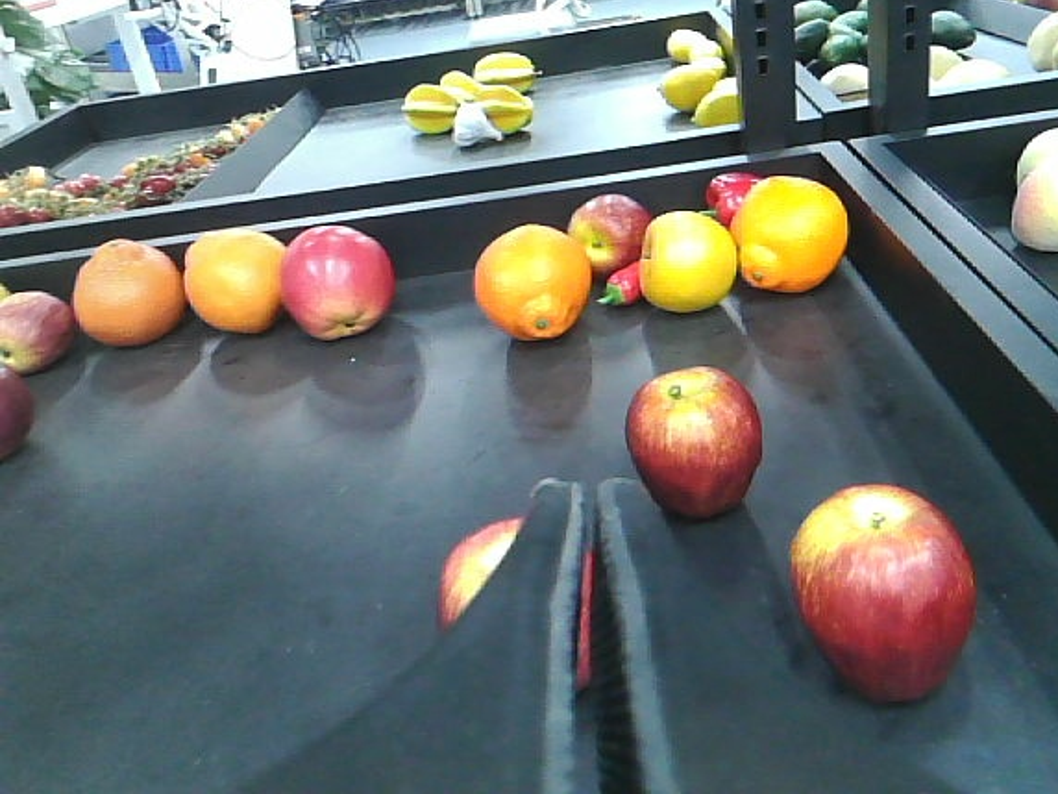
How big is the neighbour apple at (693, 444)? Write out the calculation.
Physical size ≈ 8.3 cm
Edge pixels: (693, 367), (693, 517)
Size in pixels = 517 − 367 = 150 px
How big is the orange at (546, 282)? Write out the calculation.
Physical size ≈ 9.4 cm
Edge pixels: (474, 282), (590, 282)
Size in pixels = 590 − 474 = 116 px
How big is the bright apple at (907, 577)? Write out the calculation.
Physical size ≈ 7.2 cm
Edge pixels: (814, 634), (963, 544)
Size in pixels = √((963 − 814)² + (634 − 544)²) = 174 px
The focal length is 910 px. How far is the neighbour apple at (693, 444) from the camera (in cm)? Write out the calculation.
Distance = focal length × physical size / size in pixels = 910 × 8.3 / 150 = 50.4 cm
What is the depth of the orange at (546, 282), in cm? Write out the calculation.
Distance = focal length × physical size / size in pixels = 910 × 9.4 / 116 = 73.7 cm
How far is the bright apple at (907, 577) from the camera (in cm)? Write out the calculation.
Distance = focal length × physical size / size in pixels = 910 × 7.2 / 174 = 37.7 cm
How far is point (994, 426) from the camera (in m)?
0.535
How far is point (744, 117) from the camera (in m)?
0.893
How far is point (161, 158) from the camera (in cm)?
139.7
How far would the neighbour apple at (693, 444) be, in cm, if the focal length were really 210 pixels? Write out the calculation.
Distance = focal length × physical size / size in pixels = 210 × 8.3 / 150 = 11.6 cm
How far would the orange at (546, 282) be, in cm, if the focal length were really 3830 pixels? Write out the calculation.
Distance = focal length × physical size / size in pixels = 3830 × 9.4 / 116 = 310.4 cm
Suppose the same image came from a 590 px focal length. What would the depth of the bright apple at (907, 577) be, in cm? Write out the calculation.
Distance = focal length × physical size / size in pixels = 590 × 7.2 / 174 = 24.4 cm
